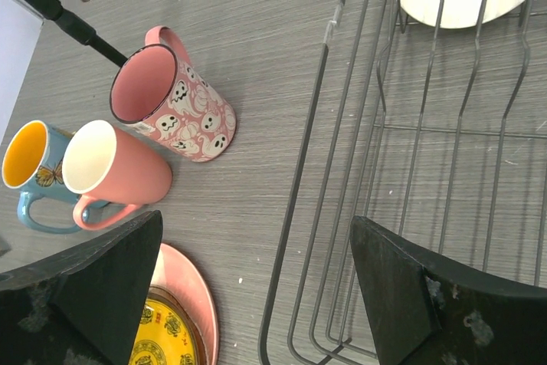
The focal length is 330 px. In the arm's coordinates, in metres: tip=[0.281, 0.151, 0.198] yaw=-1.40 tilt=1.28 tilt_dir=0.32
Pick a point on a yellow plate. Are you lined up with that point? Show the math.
Yellow plate: at (166, 343)
Where the gripper would land, going straight down: (346, 266)
Offset right in the image ≈ -0.186 m
Offset up in the image ≈ -0.069 m
Image right, in the arm's axes = (cos(yaw), sin(yaw)) = (cos(-1.40), sin(-1.40)) = (0.170, -0.985)
Image up, in the arm's axes = (-sin(yaw), cos(yaw)) = (0.985, 0.170)
Move = offset right × image right + offset up × image up = -0.186 × (0.170, -0.985) + (-0.069) × (0.985, 0.170) = (-0.100, 0.171) m
New position = tip + move = (0.281, 0.151) + (-0.100, 0.171) = (0.181, 0.322) m
Distance to move = √((-0.100)² + 0.171²) = 0.198 m
Lined up (within 0.02 m)? 0.198 ≥ 0.02, so no
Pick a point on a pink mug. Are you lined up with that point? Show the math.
Pink mug: at (164, 101)
Where the gripper would land, going straight down: (346, 266)
Offset right in the image ≈ -0.121 m
Offset up in the image ≈ 0.138 m
Image right, in the arm's axes = (cos(yaw), sin(yaw)) = (cos(-1.40), sin(-1.40)) = (0.170, -0.985)
Image up, in the arm's axes = (-sin(yaw), cos(yaw)) = (0.985, 0.170)
Move = offset right × image right + offset up × image up = -0.121 × (0.170, -0.985) + 0.138 × (0.985, 0.170) = (0.115, 0.143) m
New position = tip + move = (0.281, 0.151) + (0.115, 0.143) = (0.396, 0.294) m
Distance to move = √(0.115² + 0.143²) = 0.184 m
Lined up (within 0.02 m)? 0.184 ≥ 0.02, so no
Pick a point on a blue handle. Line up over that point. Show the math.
Blue handle: at (29, 197)
Where the gripper would land, going straight down: (346, 266)
Offset right in the image ≈ -0.331 m
Offset up in the image ≈ 0.083 m
Image right, in the arm's axes = (cos(yaw), sin(yaw)) = (cos(-1.40), sin(-1.40)) = (0.170, -0.985)
Image up, in the arm's axes = (-sin(yaw), cos(yaw)) = (0.985, 0.170)
Move = offset right × image right + offset up × image up = -0.331 × (0.170, -0.985) + 0.083 × (0.985, 0.170) = (0.025, 0.340) m
New position = tip + move = (0.281, 0.151) + (0.025, 0.340) = (0.306, 0.491) m
Distance to move = √(0.025² + 0.340²) = 0.341 m
Already lined up (within 0.02 m)? 0.341 ≥ 0.02, so no
